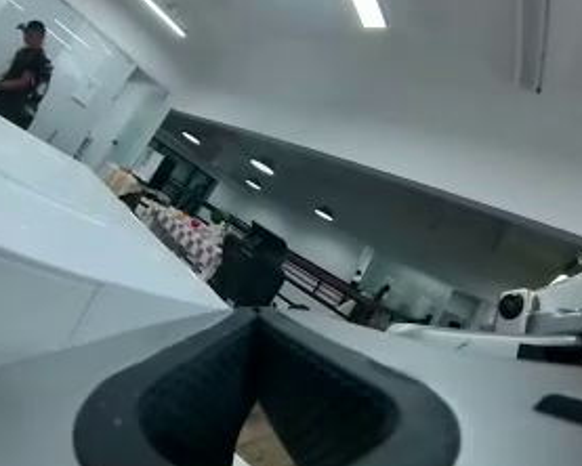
Q: Along the optical axis, what's the offset from the spot at pixel 307,137 to the spot at pixel 448,309? Tell me briefly.
A: By about 191 centimetres.
Q: How far away does the spot at pixel 129,9 sit from the point where this was shot? Tell me briefly.
A: 385 centimetres or so.
Q: What's the camera's distance to the spot at pixel 11,47? Answer in a sentence.
A: I'd say 291 centimetres.
Q: Distance of the spot at pixel 307,137 relative to the spot at pixel 11,47? Tell me briefly.
A: Best guess: 437 centimetres.
